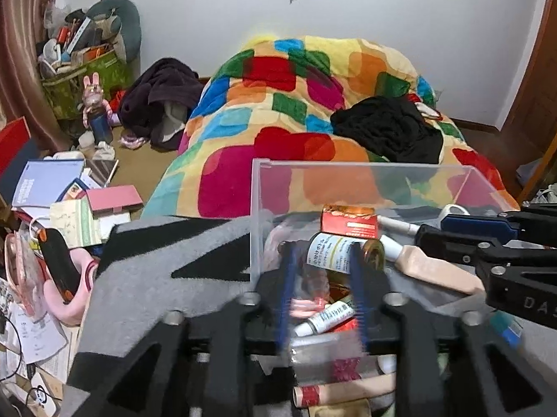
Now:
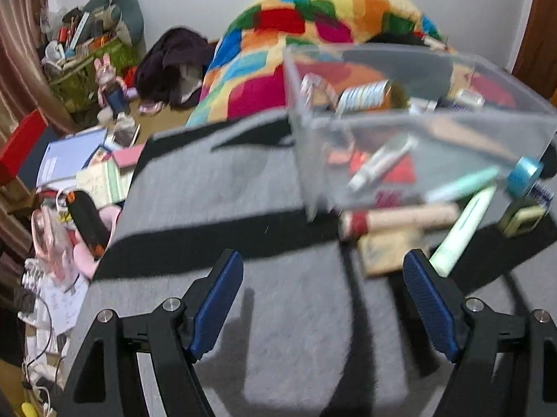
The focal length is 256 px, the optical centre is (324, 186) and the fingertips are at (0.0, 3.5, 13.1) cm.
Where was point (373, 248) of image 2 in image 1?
[322, 416]
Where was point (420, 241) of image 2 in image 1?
[366, 414]
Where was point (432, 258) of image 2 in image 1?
out of view
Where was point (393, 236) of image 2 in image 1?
[342, 408]
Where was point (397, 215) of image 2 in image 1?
[347, 391]
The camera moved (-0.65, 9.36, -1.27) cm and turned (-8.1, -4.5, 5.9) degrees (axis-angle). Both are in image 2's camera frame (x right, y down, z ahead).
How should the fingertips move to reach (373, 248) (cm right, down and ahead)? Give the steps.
Match in image 1: (322, 416)
Lens distortion: too large to triangulate
Depth by eye ~ 14.5 cm
Right of the camera ~ 2.9 cm
Down from the camera ~ 3.6 cm
Offset = (right, down, depth) - fingertips = (2.9, 3.6, 14.5) - (0.0, 3.5, 13.1) = (2.9, 0.1, 1.4) cm
Is that point where the fingertips would close? maybe
